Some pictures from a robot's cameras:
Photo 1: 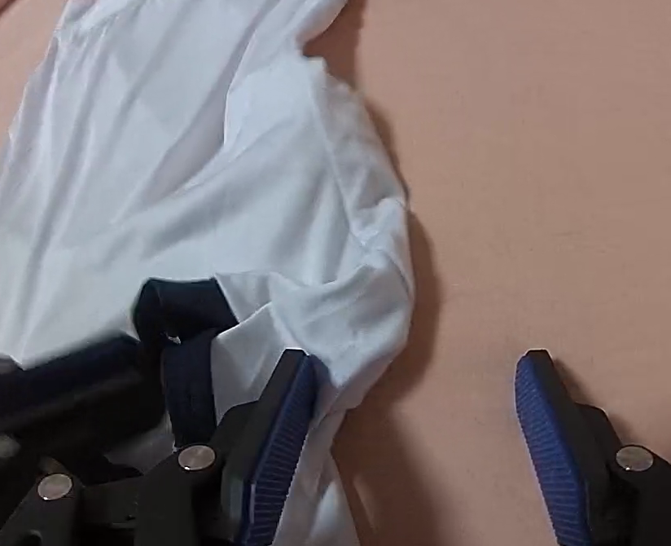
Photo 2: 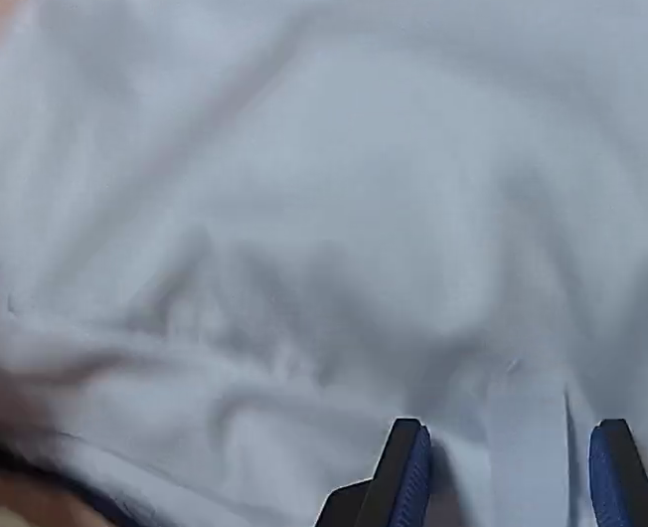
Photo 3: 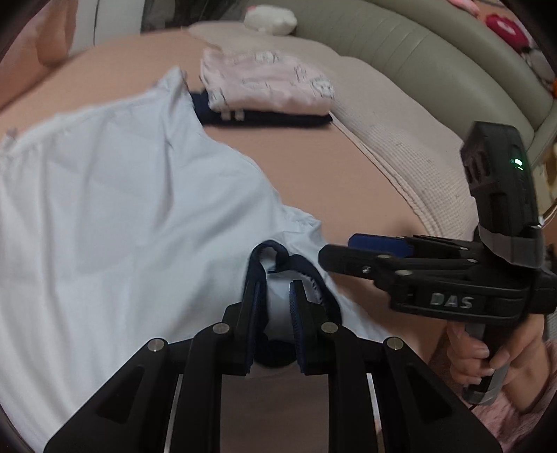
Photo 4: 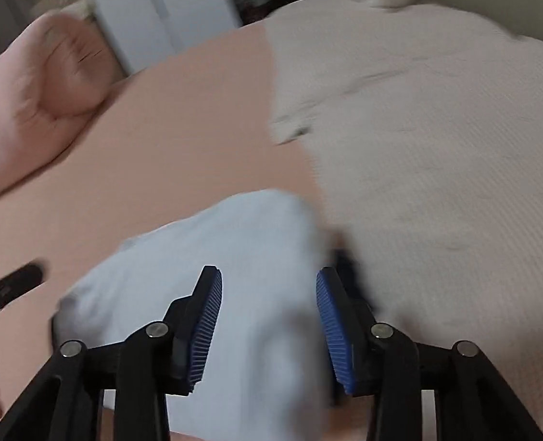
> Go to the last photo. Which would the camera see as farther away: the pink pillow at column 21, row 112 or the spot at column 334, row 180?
The pink pillow at column 21, row 112.
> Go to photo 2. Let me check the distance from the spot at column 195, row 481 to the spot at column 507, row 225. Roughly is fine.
About 9 centimeters.
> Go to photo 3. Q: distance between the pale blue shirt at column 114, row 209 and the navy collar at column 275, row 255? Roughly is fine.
About 13 centimeters.
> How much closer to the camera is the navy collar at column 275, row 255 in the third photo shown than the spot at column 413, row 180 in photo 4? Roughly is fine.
7 centimeters.
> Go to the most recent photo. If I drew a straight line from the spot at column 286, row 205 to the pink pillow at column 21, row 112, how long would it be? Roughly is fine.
About 77 centimeters.
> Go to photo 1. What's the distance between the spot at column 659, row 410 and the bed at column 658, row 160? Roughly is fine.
About 7 centimeters.
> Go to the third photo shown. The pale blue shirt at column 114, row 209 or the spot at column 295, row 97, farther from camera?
The spot at column 295, row 97.
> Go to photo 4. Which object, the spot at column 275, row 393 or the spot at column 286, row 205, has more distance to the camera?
The spot at column 286, row 205.
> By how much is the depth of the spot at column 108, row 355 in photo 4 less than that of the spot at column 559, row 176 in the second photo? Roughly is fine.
5 centimeters.
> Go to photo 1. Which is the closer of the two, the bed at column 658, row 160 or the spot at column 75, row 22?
The bed at column 658, row 160.
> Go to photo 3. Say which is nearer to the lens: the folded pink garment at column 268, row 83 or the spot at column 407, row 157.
The folded pink garment at column 268, row 83.
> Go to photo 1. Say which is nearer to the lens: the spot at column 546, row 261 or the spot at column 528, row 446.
The spot at column 528, row 446.
